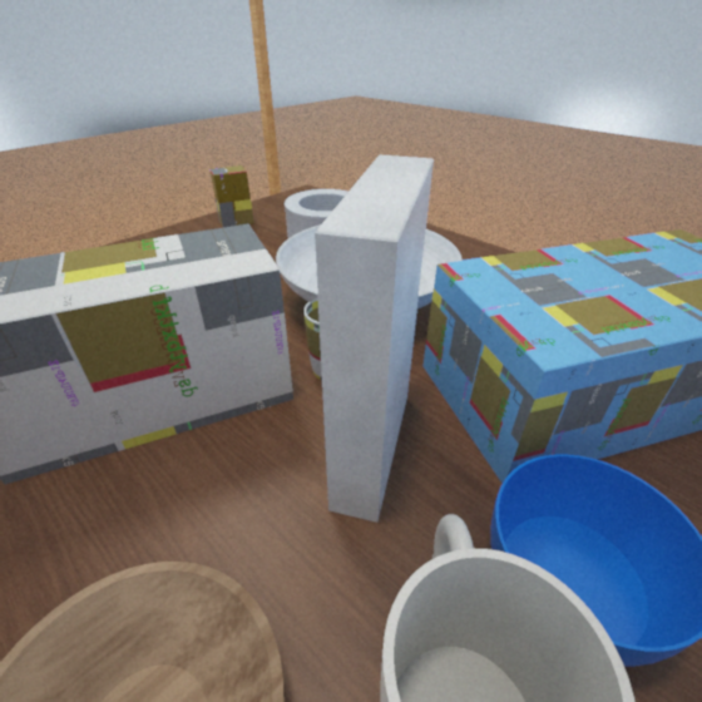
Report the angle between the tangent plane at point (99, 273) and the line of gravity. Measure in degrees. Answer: 90
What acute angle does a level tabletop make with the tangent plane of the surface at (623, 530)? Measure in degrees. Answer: 66
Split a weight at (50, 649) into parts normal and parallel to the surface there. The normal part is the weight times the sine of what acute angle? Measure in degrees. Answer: 45
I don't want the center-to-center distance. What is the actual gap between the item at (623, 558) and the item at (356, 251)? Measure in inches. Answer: 2.6
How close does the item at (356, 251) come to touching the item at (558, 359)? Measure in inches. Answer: 1.2
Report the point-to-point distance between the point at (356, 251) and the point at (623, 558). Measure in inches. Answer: 9.8
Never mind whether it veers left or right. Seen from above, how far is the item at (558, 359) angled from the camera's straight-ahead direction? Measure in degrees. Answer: 73
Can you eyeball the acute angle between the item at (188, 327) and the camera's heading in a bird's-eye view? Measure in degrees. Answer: 66
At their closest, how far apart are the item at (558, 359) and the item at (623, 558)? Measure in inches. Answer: 0.6
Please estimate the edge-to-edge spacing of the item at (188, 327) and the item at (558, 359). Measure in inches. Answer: 4.9
